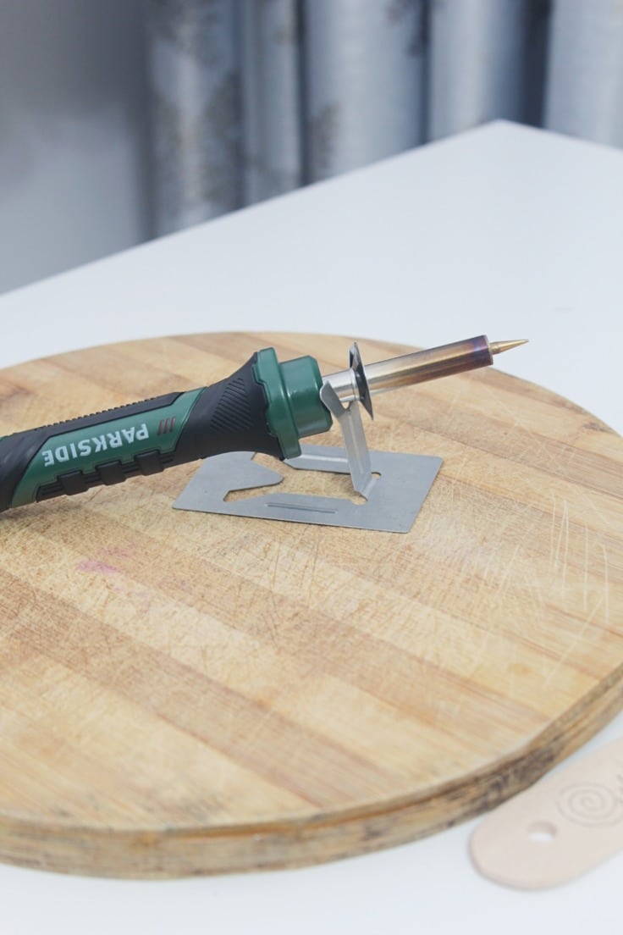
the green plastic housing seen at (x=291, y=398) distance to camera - 565 mm
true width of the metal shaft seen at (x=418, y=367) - 10 mm
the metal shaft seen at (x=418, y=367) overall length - 64 mm
